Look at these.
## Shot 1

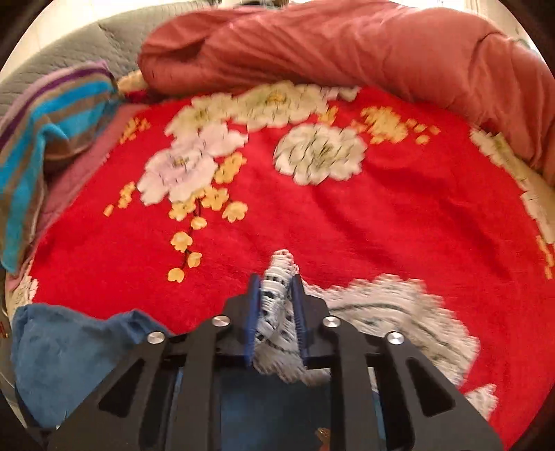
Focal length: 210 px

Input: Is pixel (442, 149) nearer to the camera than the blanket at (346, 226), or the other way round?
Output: The blanket at (346, 226)
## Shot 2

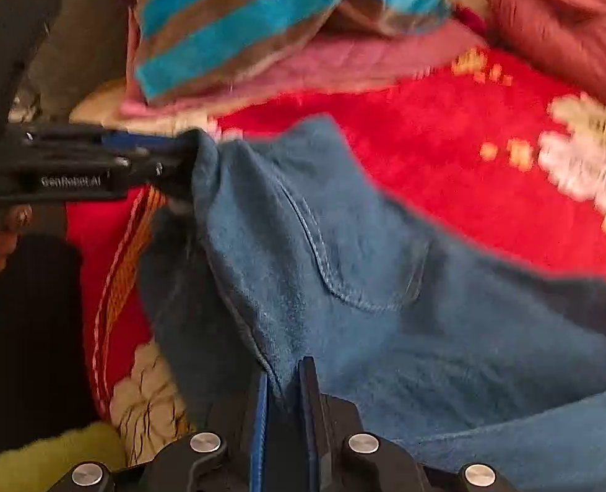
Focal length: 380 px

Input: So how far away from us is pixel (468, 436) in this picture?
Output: About 130 millimetres
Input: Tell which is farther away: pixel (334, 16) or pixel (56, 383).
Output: Pixel (334, 16)
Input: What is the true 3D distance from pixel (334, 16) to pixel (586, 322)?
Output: About 525 millimetres
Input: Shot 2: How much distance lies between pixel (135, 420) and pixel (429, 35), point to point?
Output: About 681 millimetres
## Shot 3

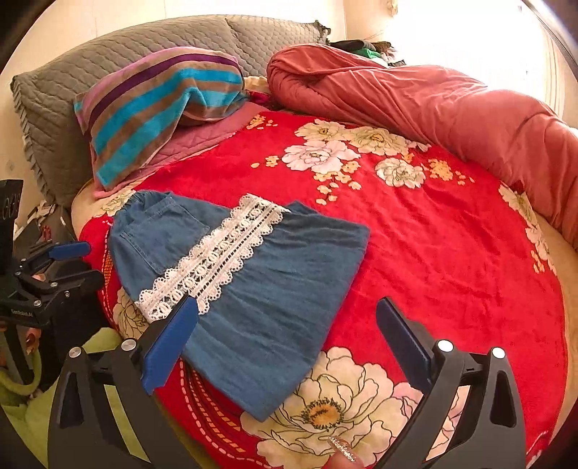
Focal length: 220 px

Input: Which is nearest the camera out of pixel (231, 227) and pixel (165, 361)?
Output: Pixel (165, 361)
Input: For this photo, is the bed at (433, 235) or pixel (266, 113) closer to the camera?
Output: The bed at (433, 235)
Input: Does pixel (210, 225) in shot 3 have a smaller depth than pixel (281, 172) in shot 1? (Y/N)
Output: N
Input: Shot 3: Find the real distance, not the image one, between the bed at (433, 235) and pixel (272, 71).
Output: About 794 millimetres
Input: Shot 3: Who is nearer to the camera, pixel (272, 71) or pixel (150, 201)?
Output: Pixel (150, 201)
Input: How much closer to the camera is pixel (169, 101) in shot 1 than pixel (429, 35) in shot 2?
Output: 106 millimetres
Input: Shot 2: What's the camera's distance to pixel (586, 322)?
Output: About 163 millimetres
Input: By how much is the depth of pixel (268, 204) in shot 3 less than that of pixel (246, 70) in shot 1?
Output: 90 millimetres
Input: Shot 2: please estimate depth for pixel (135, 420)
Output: About 166 millimetres
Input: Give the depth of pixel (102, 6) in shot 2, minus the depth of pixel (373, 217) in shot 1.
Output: 355 millimetres
